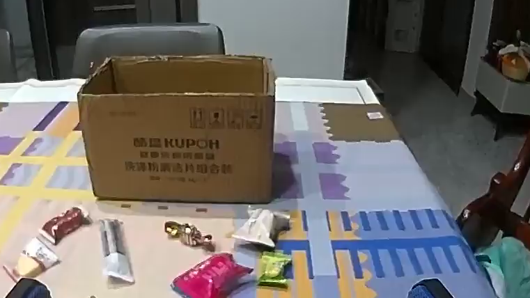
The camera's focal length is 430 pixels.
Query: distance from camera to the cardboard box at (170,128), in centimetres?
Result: Approximately 49.4 cm.
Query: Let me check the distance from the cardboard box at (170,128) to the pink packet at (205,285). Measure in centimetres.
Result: Approximately 18.7 cm.
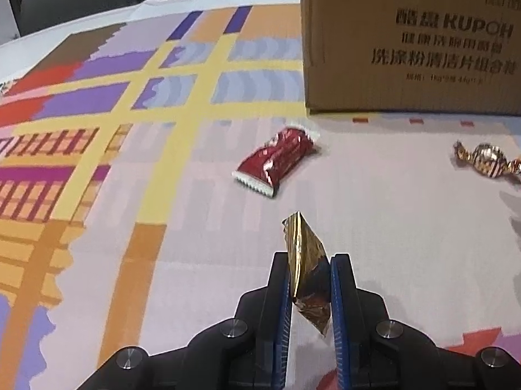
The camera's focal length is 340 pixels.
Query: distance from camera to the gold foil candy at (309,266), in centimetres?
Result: Approximately 11.0 cm.
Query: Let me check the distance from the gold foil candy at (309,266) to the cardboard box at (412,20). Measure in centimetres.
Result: Approximately 20.3 cm.
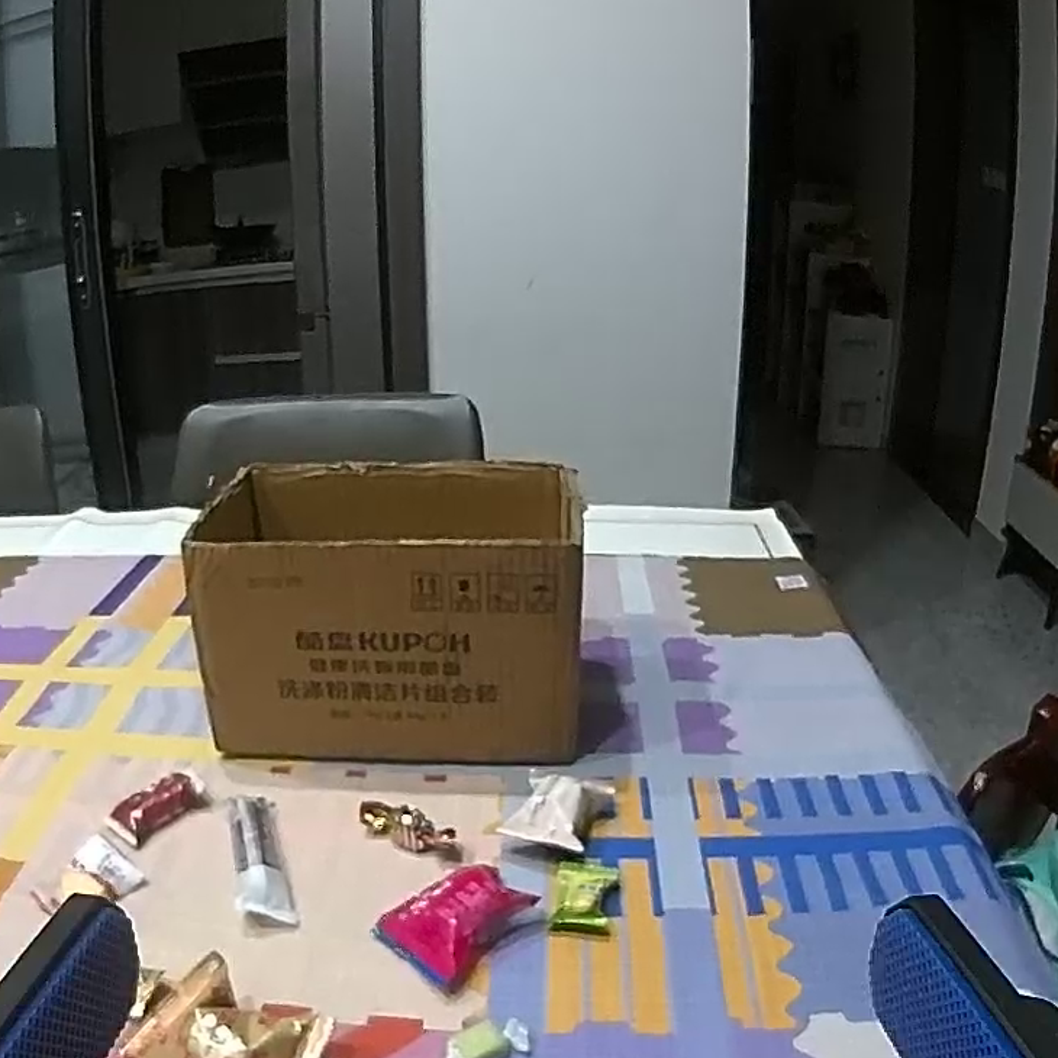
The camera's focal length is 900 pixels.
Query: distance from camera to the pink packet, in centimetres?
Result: Approximately 41.2 cm.
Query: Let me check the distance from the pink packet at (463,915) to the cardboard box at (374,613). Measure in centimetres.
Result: Approximately 18.2 cm.
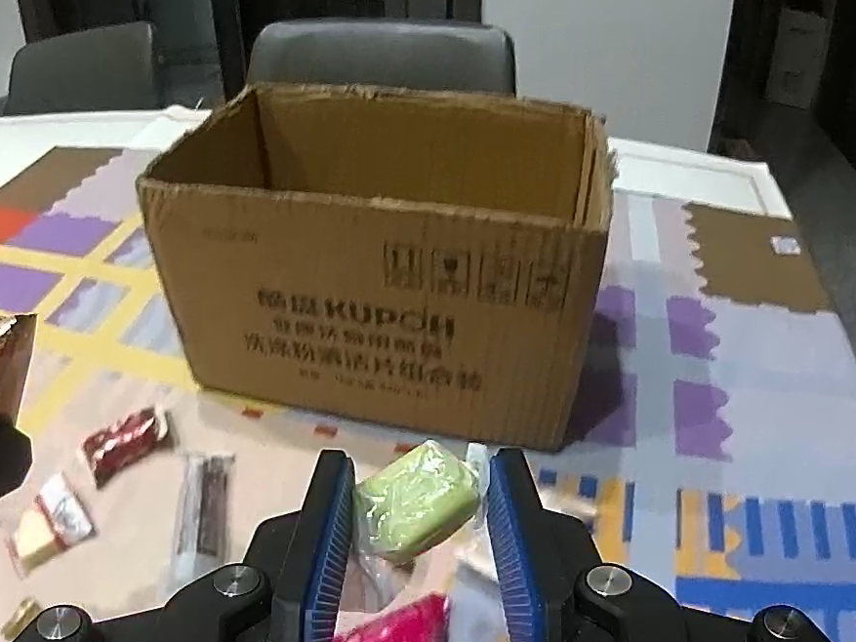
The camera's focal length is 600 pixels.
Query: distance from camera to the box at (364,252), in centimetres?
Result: Approximately 26.9 cm.
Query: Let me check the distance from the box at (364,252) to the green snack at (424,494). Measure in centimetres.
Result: Approximately 16.9 cm.
